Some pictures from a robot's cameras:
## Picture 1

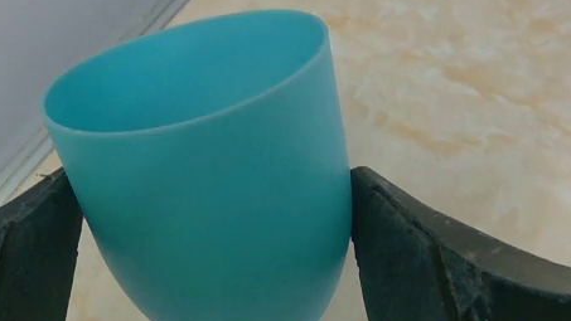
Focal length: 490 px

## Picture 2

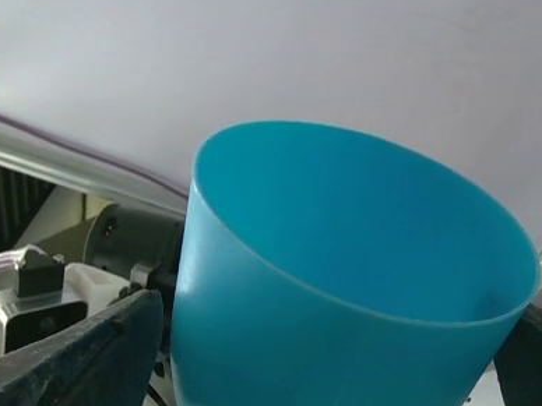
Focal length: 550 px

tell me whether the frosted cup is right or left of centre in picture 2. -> right
